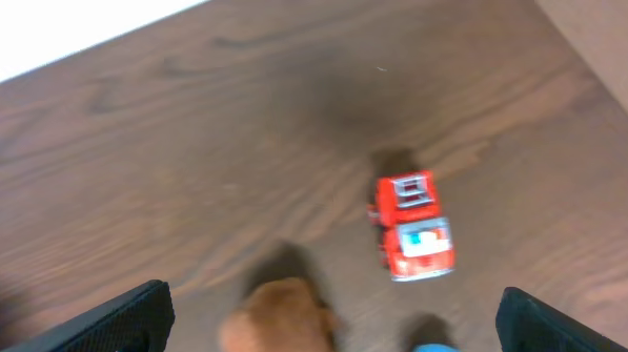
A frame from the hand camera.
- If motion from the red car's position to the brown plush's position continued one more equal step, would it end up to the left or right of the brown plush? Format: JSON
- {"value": "left"}
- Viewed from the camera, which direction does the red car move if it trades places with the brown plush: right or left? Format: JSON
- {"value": "left"}
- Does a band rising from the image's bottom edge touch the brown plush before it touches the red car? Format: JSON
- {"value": "yes"}
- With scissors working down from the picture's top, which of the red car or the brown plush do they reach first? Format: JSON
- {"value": "the red car"}
